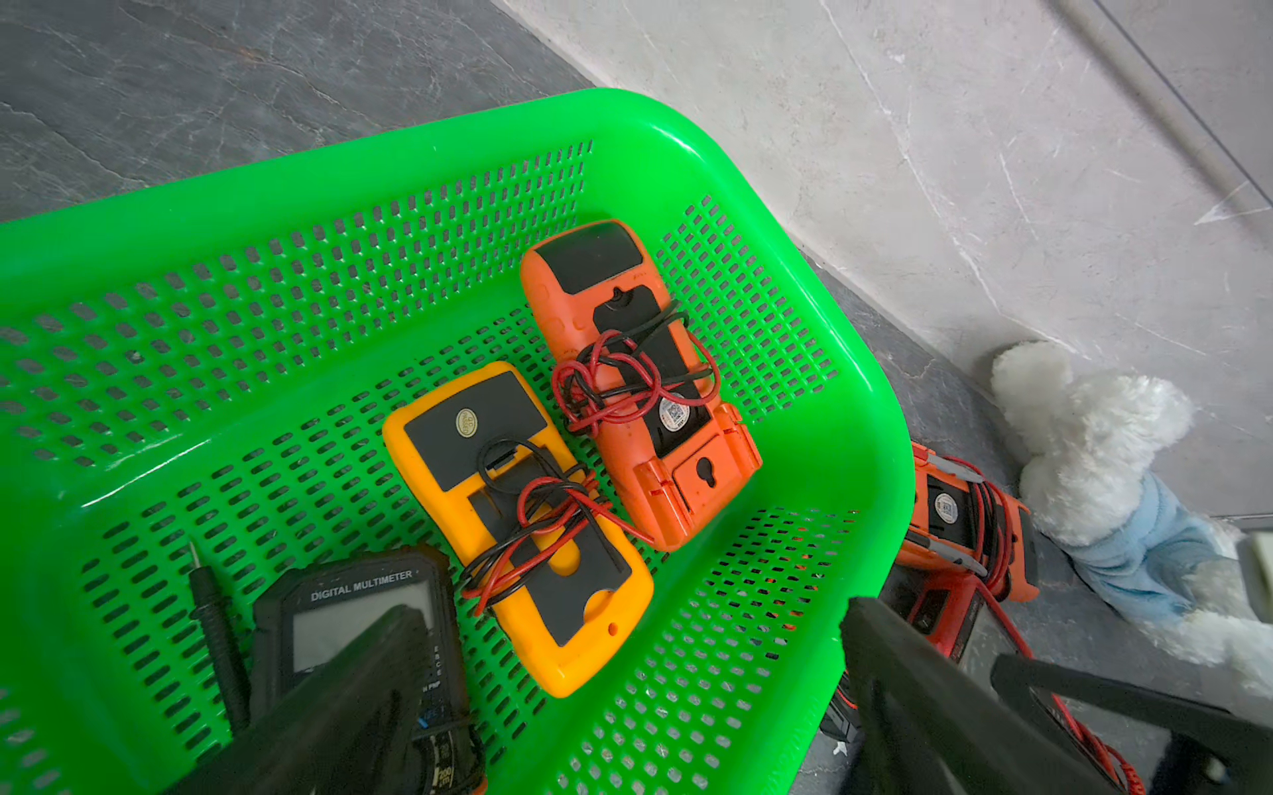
Q1. Suppose someone mistakenly exchanged the positions of the orange multimeter at (673, 440) and the black multimeter at (324, 603). Would the black multimeter at (324, 603) end up on the left or right of the orange multimeter at (673, 440) from this camera's view?
A1. Right.

Q2. After a horizontal flip (left swapped with right), which half of the image would the black multimeter at (324, 603) be in, right or left?
A2. Right.

Q3. Which way should the green basket at (232, 313) be pushed to move it toward the nearest side edge of the photo, left or right?
A3. Left.

Q4. A shout from the camera bounces off each object. Which of the black multimeter at (324, 603) or the orange multimeter at (673, 440) sends its echo back slower?
A4. The orange multimeter.

